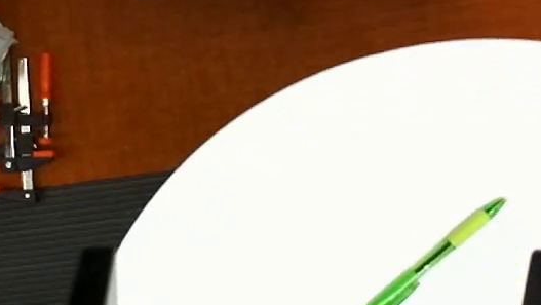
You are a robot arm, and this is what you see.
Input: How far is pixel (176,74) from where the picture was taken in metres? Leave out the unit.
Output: 1.26
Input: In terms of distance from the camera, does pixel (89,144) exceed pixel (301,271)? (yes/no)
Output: yes
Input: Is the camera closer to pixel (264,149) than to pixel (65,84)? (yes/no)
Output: yes
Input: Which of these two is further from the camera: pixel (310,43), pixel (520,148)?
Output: pixel (310,43)
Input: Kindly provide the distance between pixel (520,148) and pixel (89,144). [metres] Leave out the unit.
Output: 0.87
